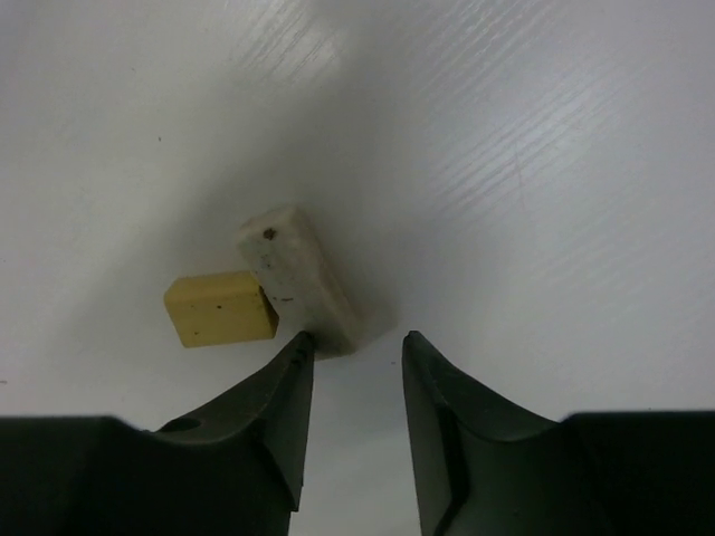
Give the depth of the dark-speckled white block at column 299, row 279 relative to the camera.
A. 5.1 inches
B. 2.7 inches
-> A.
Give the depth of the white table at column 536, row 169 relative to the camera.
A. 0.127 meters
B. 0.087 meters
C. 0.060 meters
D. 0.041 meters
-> A.
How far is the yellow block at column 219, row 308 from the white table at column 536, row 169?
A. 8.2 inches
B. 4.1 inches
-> B.
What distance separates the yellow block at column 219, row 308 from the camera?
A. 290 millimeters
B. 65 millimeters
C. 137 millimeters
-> C.
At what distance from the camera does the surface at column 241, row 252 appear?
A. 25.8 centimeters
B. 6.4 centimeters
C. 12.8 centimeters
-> C.
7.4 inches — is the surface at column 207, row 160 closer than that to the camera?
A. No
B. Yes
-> B.
